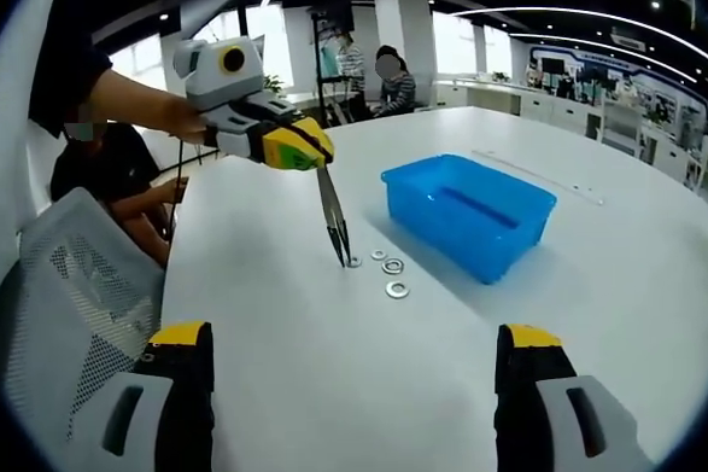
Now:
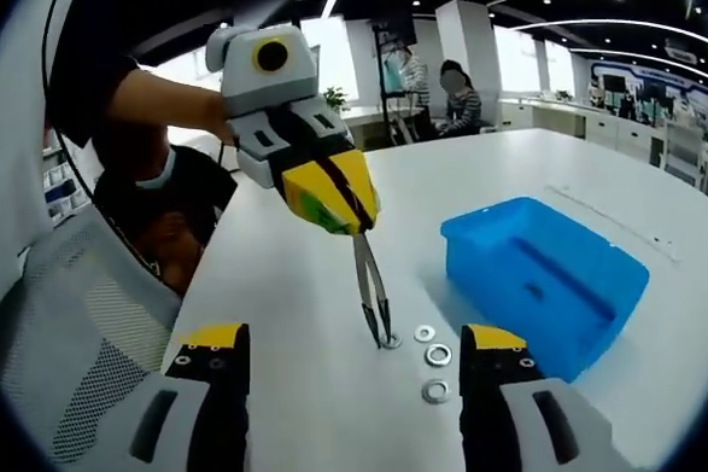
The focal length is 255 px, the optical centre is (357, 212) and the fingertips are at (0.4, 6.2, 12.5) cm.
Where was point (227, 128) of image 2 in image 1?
[200, 120]
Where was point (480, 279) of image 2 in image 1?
[416, 209]
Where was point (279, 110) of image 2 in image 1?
[239, 102]
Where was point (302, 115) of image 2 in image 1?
[258, 103]
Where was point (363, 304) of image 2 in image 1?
[328, 227]
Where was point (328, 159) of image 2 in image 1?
[292, 125]
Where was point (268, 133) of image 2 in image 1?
[238, 117]
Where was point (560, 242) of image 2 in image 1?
[480, 185]
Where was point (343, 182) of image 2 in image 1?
[307, 136]
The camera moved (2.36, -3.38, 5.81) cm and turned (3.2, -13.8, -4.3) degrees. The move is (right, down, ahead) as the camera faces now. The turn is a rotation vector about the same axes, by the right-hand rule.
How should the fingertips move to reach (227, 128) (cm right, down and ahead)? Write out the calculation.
Match in image 1: (200, 120)
Lens distortion: too large to triangulate
Depth by eye ≈ 16.6 cm
Right of the camera ≈ -9.7 cm
Down from the camera ≈ -6.3 cm
Offset = (right, down, depth) − fingertips = (-9.7, -6.3, 16.6) − (0.4, 6.2, 12.5) = (-10.1, -12.5, 4.1) cm
Between the fingers? no
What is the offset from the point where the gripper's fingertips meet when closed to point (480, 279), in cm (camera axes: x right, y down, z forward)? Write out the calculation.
Match in image 1: (416, 209)
Lens distortion: too large to triangulate
Depth by eye ≈ 17.0 cm
Right of the camera ≈ 9.2 cm
Down from the camera ≈ 5.0 cm
Offset = (right, down, depth) − fingertips = (9.2, 5.0, 17.0) − (0.4, 6.2, 12.5) = (8.8, -1.2, 4.5) cm
Between the fingers? no
